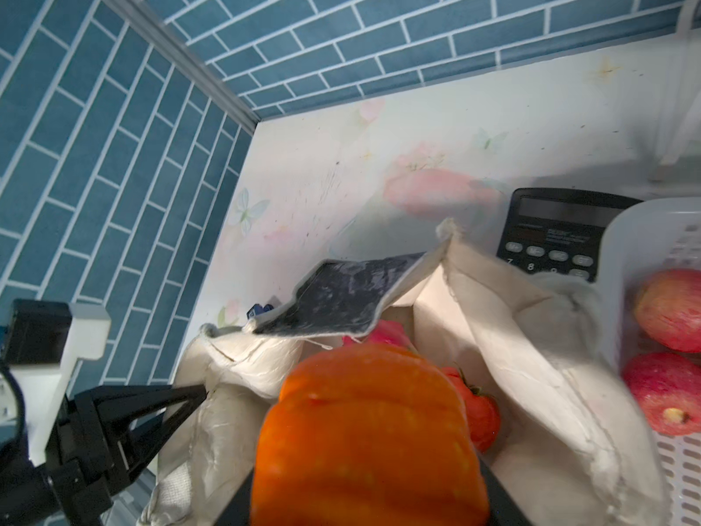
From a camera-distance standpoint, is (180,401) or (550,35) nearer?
(180,401)

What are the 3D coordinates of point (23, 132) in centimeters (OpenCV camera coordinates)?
(-47.4, -17.8, 46.4)

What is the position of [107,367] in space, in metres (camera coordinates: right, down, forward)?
(-0.446, 0.181, 0.560)

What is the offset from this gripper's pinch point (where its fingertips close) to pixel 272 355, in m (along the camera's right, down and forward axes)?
(-0.066, 0.017, 0.149)

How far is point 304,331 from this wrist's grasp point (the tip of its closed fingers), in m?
0.089

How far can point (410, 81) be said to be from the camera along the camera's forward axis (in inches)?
21.50

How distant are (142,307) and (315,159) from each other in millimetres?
440

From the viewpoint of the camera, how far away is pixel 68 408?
212 mm

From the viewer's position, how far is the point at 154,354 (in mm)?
627

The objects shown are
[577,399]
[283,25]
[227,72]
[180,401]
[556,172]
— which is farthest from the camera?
[227,72]

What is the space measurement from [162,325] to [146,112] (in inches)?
15.40

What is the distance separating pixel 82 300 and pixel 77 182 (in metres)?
0.184

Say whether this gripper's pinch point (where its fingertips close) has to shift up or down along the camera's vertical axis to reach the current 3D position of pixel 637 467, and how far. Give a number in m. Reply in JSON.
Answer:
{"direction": "down", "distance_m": 0.046}

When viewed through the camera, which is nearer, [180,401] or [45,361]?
[45,361]

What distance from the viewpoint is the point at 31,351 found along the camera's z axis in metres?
0.186

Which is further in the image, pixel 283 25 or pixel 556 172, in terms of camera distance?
pixel 283 25

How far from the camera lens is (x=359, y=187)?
50.6 cm

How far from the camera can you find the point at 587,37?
396mm

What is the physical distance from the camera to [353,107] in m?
0.578

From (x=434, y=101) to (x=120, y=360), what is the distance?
28.29 inches

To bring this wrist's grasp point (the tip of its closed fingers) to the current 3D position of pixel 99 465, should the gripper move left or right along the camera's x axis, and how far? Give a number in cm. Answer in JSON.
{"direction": "left", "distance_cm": 16.8}

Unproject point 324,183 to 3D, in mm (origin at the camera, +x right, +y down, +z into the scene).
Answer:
(-45, -135, 552)

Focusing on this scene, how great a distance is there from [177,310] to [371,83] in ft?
1.955

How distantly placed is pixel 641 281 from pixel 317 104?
63.1 cm

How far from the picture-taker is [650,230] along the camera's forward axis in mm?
219

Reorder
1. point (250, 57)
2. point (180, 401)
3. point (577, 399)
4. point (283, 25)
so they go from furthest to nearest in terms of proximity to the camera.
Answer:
point (250, 57) → point (283, 25) → point (180, 401) → point (577, 399)

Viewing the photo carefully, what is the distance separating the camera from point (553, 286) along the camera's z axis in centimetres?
15.1
